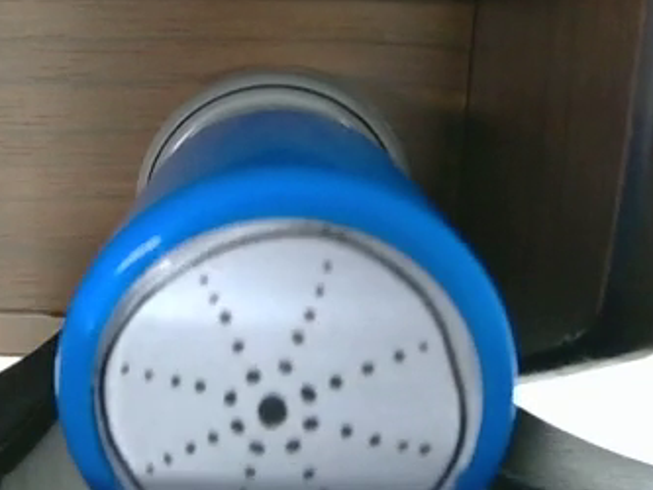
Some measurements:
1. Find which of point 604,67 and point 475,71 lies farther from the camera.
point 475,71
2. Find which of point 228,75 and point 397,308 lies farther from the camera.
point 228,75
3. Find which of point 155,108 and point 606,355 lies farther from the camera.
point 155,108
